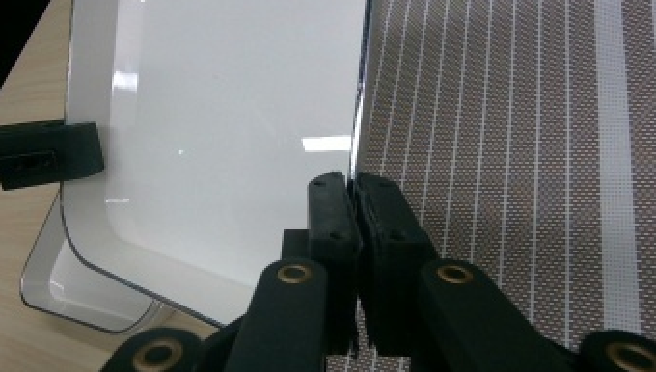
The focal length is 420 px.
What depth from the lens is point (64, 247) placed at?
323mm

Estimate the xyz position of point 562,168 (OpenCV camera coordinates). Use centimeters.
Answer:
(10.7, -0.8, 19.4)

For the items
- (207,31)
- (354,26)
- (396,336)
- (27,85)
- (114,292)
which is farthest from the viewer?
(27,85)

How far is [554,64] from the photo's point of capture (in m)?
0.216

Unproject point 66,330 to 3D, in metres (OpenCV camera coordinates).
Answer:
(-0.188, 0.104, 0.295)

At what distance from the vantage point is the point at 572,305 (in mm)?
172

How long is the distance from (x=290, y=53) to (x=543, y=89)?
139 millimetres

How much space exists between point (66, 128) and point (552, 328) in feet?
0.709

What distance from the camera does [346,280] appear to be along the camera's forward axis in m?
0.075

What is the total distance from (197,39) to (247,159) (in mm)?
58

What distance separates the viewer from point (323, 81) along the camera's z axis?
5.29 inches

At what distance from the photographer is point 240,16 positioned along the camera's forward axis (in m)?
0.162

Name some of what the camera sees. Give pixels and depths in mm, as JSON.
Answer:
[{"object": "striped placemat", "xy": [529, 141], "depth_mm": 206}]

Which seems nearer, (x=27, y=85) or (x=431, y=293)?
(x=431, y=293)

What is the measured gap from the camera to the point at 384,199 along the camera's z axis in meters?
0.090

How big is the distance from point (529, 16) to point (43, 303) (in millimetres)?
368

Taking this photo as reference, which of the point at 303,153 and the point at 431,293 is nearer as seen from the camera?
the point at 431,293

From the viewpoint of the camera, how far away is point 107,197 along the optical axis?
196mm
